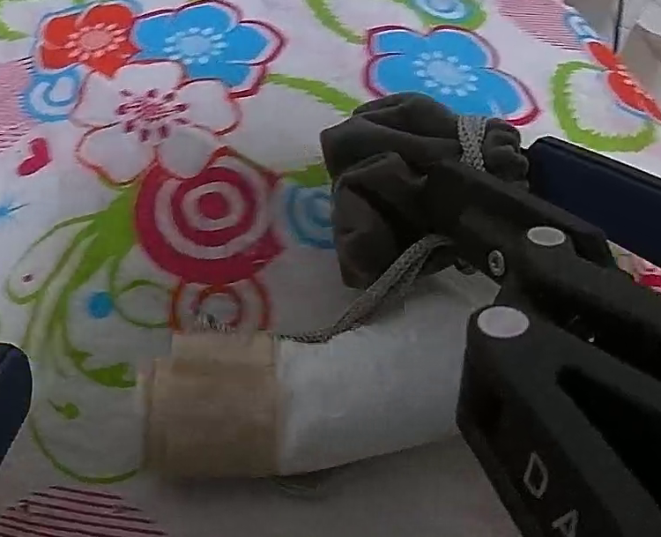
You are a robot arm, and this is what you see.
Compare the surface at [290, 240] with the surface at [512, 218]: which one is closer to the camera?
The surface at [512, 218].
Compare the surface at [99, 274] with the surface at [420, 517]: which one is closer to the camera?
The surface at [420, 517].
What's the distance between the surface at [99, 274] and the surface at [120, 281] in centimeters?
Approx. 0.8 cm.
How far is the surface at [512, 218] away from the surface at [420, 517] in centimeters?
Approx. 8.0 cm.
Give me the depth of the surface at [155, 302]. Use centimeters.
Approx. 15.5 cm.
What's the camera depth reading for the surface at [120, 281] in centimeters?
Approx. 15.6 cm.
